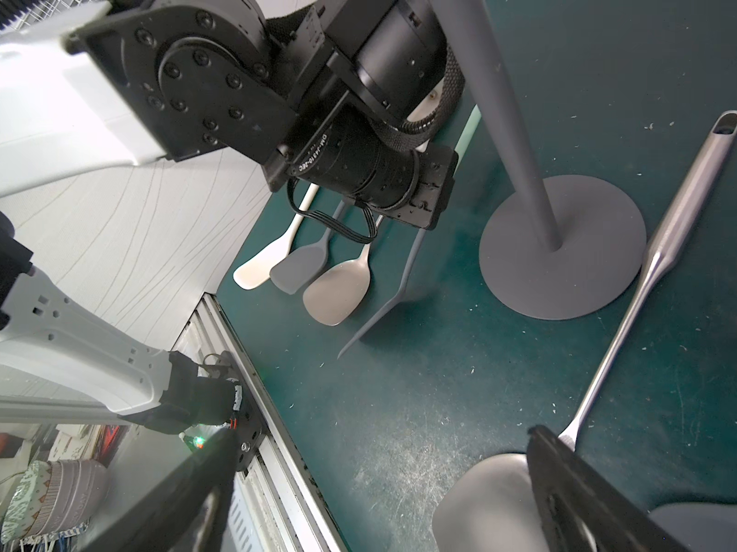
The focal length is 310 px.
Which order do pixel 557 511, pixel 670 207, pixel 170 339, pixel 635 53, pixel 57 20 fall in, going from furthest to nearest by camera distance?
pixel 170 339 → pixel 635 53 → pixel 670 207 → pixel 57 20 → pixel 557 511

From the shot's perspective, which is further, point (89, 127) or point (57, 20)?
point (89, 127)

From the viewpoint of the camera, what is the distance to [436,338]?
0.336 m

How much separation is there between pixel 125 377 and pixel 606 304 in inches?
18.79

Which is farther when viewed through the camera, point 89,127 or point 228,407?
point 228,407

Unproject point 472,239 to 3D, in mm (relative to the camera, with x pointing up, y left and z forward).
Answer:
(39, -119, 350)

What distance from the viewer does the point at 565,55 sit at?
1.177 feet

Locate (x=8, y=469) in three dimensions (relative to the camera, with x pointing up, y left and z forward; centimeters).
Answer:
(-54.5, 108.7, 99.1)

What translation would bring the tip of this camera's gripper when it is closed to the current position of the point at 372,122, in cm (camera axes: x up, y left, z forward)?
(13.5, 0.1, 8.8)

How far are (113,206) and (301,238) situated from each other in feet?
1.141

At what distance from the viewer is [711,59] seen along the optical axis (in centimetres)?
26.4

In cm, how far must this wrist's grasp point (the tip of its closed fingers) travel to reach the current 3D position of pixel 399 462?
25.6

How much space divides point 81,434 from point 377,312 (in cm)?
87.8

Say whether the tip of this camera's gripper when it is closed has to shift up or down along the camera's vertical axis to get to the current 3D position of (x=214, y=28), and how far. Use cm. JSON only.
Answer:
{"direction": "up", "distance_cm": 14.6}

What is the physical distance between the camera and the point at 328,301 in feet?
1.425

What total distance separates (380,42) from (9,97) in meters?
0.177

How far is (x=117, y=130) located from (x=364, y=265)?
0.308 m

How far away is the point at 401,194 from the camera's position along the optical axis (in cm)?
23.8

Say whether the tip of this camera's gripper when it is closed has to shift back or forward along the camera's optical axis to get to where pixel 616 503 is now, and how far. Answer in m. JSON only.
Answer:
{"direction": "back", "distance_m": 0.031}

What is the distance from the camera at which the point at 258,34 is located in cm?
14.5

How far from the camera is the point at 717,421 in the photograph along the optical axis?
195 millimetres

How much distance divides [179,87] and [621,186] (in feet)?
1.131

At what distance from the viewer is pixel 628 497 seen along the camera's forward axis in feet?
0.684

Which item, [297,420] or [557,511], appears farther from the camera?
[297,420]

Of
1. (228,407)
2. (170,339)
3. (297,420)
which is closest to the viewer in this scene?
(297,420)

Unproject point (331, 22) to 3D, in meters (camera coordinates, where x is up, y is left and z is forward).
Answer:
(0.109, 0.017, 0.140)

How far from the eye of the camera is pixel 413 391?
0.333 metres
